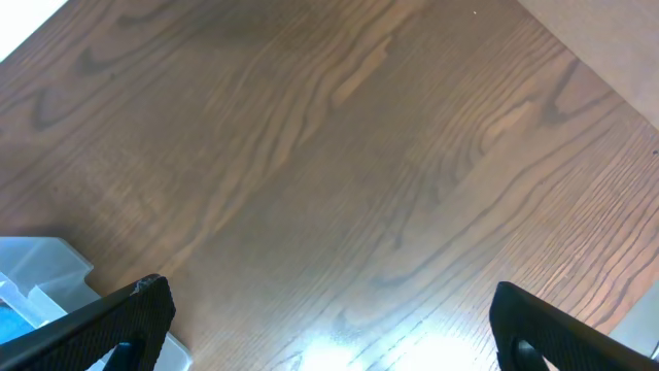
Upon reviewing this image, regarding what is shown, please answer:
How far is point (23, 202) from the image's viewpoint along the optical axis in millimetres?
416

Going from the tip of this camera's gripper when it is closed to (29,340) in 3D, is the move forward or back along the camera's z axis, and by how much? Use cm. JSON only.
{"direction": "back", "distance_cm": 3.7}

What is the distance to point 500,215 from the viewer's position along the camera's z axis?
1.403 ft

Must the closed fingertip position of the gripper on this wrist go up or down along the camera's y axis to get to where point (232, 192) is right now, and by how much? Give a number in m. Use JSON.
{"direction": "up", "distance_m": 0.025}

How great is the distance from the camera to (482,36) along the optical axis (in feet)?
1.450

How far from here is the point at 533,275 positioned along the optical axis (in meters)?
0.424

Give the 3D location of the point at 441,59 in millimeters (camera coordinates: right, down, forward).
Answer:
(151, -165, 439)

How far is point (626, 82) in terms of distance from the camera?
17.42 inches

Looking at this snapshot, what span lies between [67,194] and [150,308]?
0.436m

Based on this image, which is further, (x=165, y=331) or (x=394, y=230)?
(x=394, y=230)

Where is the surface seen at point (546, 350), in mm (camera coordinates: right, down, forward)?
(48, 37, 73)

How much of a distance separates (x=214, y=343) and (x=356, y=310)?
0.180 m

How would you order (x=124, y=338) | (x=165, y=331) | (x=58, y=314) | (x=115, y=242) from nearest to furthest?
(x=124, y=338) < (x=165, y=331) < (x=58, y=314) < (x=115, y=242)

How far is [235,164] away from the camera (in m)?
0.424

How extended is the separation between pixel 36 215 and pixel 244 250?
26.5cm

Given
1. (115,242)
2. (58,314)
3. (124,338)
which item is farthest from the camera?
(115,242)

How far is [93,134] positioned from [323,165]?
29.7 cm

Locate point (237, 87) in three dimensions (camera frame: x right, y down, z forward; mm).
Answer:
(-115, -125, 431)

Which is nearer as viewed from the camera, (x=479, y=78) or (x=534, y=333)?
(x=534, y=333)

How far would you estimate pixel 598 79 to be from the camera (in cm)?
44.2

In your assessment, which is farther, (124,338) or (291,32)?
(291,32)

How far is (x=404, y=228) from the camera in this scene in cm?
42.4

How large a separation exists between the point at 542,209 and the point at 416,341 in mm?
234

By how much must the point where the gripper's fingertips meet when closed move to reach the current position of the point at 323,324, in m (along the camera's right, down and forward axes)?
(-0.003, 0.139, 0.319)

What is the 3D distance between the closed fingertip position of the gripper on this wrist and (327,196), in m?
0.330

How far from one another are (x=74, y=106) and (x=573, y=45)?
0.661 metres

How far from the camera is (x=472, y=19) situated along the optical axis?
0.443 metres
